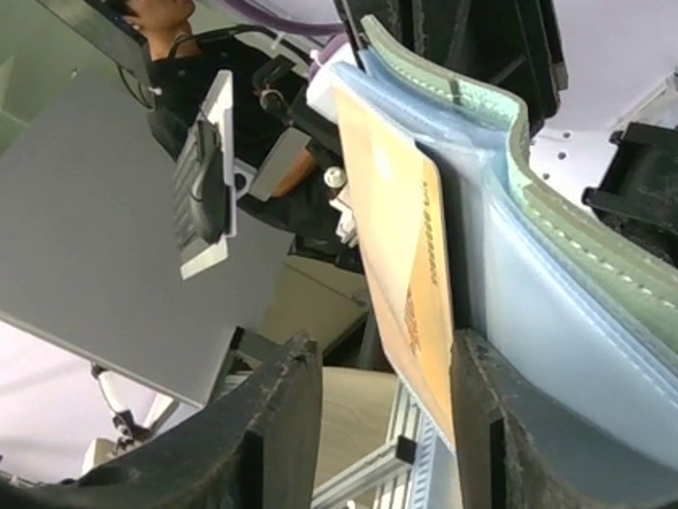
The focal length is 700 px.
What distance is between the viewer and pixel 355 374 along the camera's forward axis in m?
1.542

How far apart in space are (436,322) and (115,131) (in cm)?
256.0

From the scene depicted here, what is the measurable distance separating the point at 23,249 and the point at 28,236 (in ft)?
0.153

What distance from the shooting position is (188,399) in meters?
2.238

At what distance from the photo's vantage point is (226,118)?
726 millimetres

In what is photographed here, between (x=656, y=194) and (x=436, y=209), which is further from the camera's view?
(x=656, y=194)

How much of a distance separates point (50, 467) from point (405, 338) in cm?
327.4

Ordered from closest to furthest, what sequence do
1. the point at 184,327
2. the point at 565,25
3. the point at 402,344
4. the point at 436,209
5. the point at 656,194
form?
the point at 436,209 < the point at 402,344 < the point at 656,194 < the point at 565,25 < the point at 184,327

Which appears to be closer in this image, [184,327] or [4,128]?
[184,327]

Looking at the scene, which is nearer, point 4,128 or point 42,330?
point 42,330

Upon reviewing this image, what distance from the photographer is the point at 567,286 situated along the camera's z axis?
10.5cm

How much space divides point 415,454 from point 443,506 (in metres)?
0.105

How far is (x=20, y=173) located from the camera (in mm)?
2321

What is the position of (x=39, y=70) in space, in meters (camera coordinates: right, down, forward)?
(-1.253, -0.774, 3.013)

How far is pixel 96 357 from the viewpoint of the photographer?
218.2cm

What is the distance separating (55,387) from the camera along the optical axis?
317.4cm

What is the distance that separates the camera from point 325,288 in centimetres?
330.5

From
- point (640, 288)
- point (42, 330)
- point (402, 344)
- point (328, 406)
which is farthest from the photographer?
point (42, 330)

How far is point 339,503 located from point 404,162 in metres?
0.873

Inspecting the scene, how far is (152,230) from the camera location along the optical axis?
95.39 inches

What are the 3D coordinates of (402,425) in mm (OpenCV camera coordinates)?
(82, 218, 886)

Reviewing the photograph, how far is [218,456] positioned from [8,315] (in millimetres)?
2258

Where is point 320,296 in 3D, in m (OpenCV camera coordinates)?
(-0.082, 0.198, 3.324)
